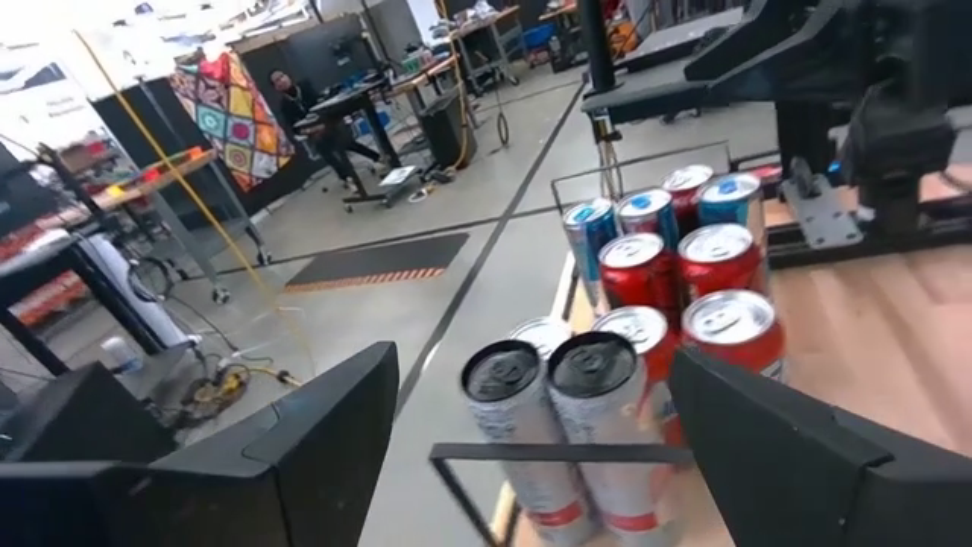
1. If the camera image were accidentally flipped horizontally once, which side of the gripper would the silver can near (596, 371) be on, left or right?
left
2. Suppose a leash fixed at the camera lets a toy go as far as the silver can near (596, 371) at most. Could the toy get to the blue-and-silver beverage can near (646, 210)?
no
